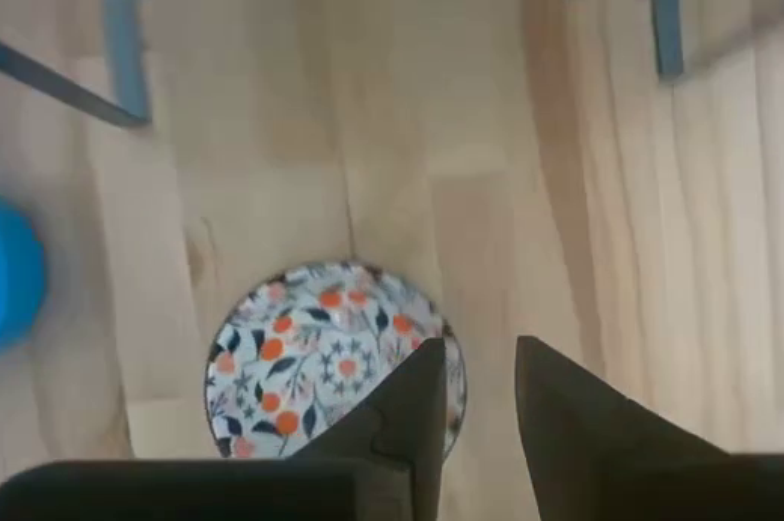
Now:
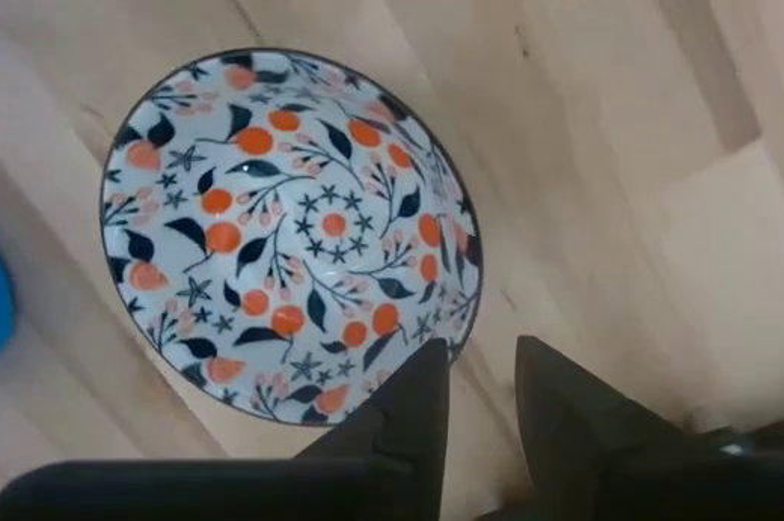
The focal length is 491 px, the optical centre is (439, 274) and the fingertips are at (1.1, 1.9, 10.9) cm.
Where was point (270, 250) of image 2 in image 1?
[294, 368]
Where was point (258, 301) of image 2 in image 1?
[272, 402]
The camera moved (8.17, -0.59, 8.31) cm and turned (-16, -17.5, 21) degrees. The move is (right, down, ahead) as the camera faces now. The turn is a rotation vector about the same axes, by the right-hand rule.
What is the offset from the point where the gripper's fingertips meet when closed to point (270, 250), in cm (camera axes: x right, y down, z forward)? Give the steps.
Match in image 1: (294, 368)
Lens distortion: small
With the camera's turn undone = (294, 368) rotated by (16, 17.5, -21) degrees = (463, 247)
Shift in x = 463 − 270 = 193 px
Pixels from centre = 463 − 439 = 24 px
Depth = (focal length × move right − pixels from centre × move ahead) ÷ shift = (491 × 8.17 − 24 × 8.31) ÷ 193 = (4011.47 − 199.44) ÷ 193 = 3812.03 ÷ 193 = 19.8 cm
Right of the camera = (x − centre x) × depth ÷ focal length = (270 − 439) × 19.8 ÷ 491 = -6.8 cm
Down from the camera = (y − centre y) × depth ÷ focal length = (250 − 274) × 19.8 ÷ 491 = -1.0 cm
Offset = (right, down, depth) − fingertips = (-6.8, -1.0, 19.8) − (1.1, 1.9, 10.9) = (-7.9, -2.9, 8.9) cm
Between the fingers? no
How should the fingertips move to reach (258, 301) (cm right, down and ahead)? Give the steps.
Match in image 1: (272, 402)
Lens distortion: small
With the camera's turn undone = (272, 402) rotated by (16, 17.5, -21) degrees = (457, 282)
Shift in x = 457 − 258 = 199 px
Pixels from centre = 457 − 439 = 18 px
Depth = (focal length × move right − pixels from centre × move ahead) ÷ shift = (491 × 8.17 − 18 × 8.31) ÷ 199 = (4011.47 − 149.58) ÷ 199 = 3861.89 ÷ 199 = 19.4 cm
Right of the camera = (x − centre x) × depth ÷ focal length = (258 − 439) × 19.4 ÷ 491 = -7.2 cm
Down from the camera = (y − centre y) × depth ÷ focal length = (301 − 274) × 19.4 ÷ 491 = 1.1 cm
Offset = (right, down, depth) − fingertips = (-7.2, 1.1, 19.4) − (1.1, 1.9, 10.9) = (-8.3, -0.8, 8.5) cm
Between the fingers? no
